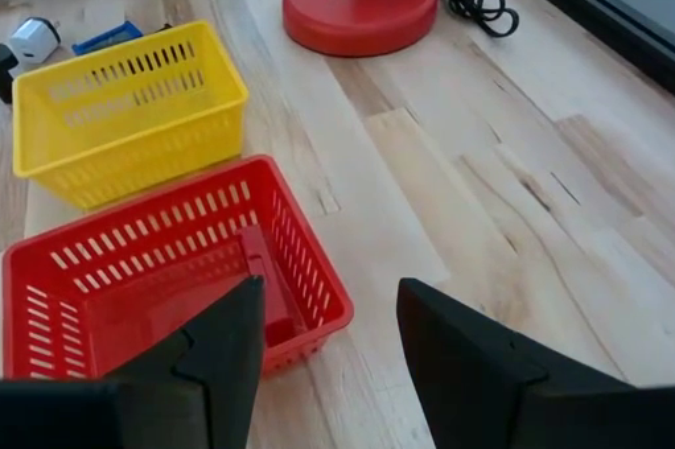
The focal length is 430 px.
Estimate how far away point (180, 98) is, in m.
0.366
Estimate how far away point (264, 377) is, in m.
0.232
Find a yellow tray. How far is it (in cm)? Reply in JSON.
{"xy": [128, 112], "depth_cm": 35.9}
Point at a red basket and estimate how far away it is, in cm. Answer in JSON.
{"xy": [116, 276], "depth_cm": 26.4}
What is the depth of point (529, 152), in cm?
30.5
